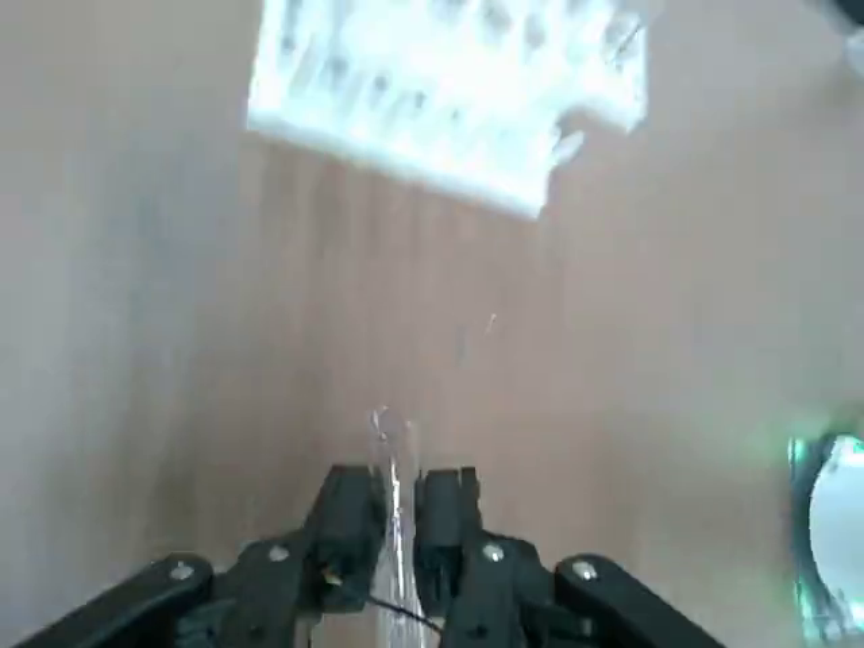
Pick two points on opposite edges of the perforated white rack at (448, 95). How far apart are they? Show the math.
Actual size ≈ 24.3 cm
Edges: (249, 108), (645, 108)
Apparent size = 645 - 249 = 396 px
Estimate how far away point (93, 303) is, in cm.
25.6
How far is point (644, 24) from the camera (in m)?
0.499
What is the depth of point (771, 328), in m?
0.546
